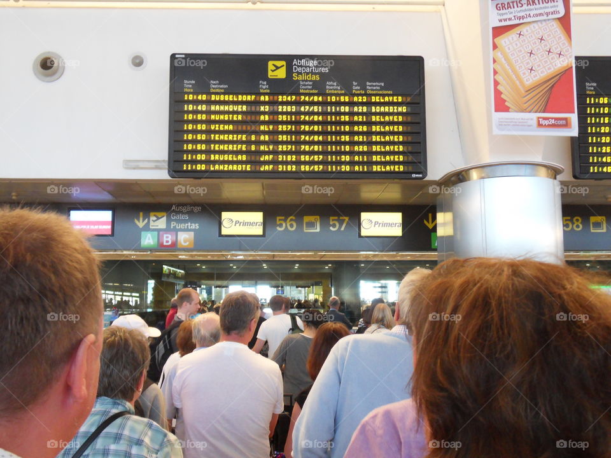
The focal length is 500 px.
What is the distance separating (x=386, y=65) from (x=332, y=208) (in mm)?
1703

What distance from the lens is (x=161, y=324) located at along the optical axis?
28.2 ft

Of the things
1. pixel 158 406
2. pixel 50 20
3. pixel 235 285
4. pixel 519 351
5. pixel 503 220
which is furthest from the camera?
pixel 235 285

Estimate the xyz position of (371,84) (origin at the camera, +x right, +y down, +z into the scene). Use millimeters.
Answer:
(586, -1282, 4469)

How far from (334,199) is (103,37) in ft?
9.09

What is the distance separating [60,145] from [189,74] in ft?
4.73

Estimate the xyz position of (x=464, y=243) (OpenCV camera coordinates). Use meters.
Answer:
(1.36, 0.13, 4.27)

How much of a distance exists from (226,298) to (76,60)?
3.20 metres

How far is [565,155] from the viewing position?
15.6ft

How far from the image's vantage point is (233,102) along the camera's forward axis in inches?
173

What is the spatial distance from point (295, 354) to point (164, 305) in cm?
904

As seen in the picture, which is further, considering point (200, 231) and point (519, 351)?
point (200, 231)

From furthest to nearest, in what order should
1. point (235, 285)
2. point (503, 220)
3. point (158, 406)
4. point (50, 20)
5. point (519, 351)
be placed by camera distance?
1. point (235, 285)
2. point (50, 20)
3. point (503, 220)
4. point (158, 406)
5. point (519, 351)

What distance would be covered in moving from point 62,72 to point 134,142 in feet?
3.19

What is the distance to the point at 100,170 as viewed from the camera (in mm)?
4680

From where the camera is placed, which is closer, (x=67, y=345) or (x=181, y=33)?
(x=67, y=345)

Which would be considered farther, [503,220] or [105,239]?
[105,239]

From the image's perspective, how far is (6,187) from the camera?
5.09 metres

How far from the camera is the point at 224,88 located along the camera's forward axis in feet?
14.4

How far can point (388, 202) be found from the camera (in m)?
5.57

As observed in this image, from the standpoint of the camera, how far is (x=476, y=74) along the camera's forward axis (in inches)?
173

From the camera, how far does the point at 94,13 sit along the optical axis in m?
4.84

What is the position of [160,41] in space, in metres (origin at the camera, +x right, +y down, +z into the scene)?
(-1.40, -1.81, 4.83)
